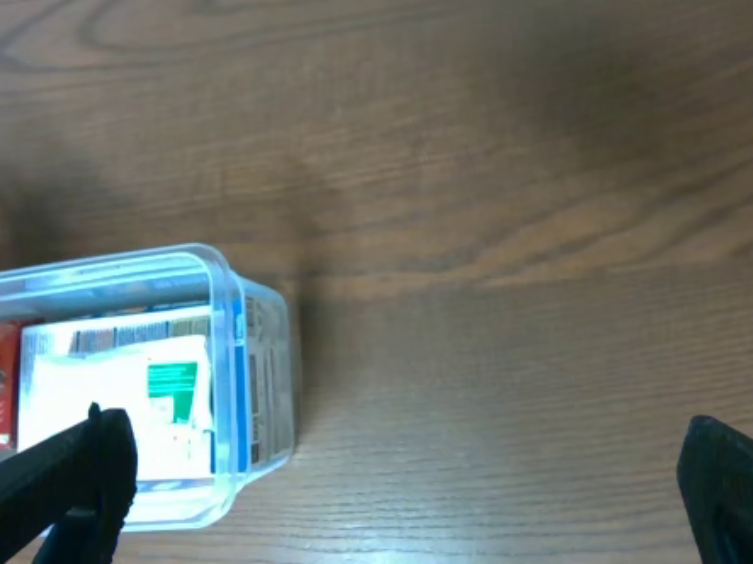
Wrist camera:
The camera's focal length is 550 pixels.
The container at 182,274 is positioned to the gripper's left.
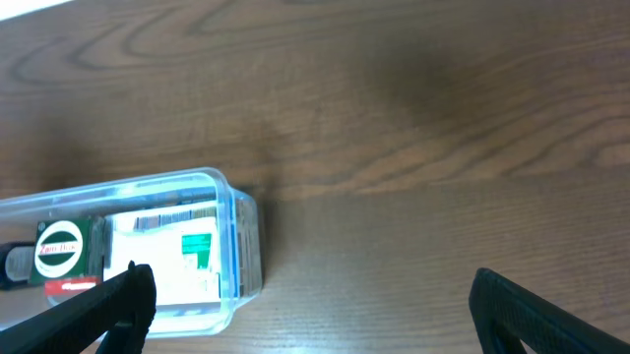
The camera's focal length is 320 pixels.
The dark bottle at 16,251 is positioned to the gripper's left.
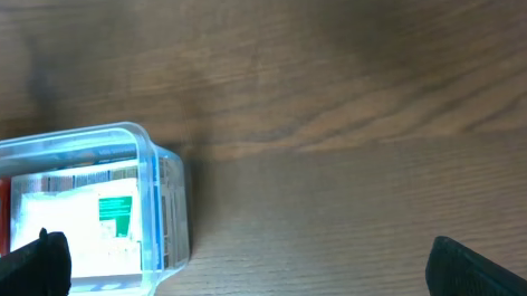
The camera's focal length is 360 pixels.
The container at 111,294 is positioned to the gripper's left.
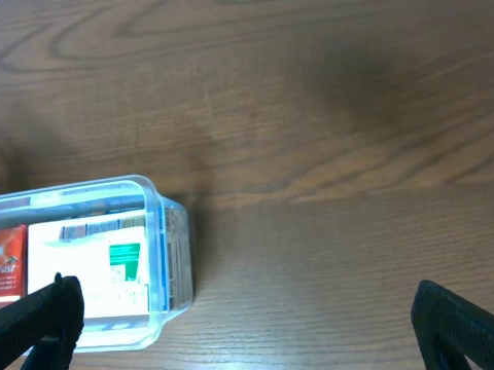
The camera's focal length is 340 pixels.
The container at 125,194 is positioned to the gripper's left.
